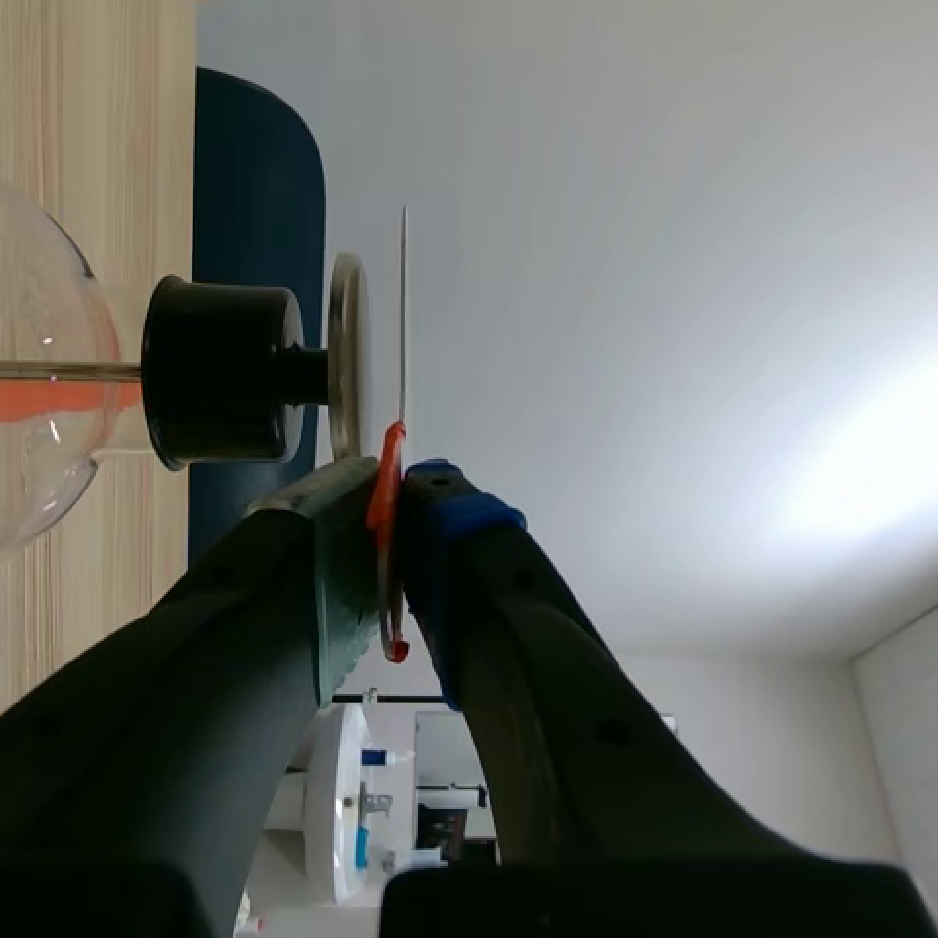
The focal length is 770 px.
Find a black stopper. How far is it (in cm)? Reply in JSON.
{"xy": [231, 376], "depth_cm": 14.5}
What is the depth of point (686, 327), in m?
1.339
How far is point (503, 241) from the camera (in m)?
1.189
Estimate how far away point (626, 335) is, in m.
1.355
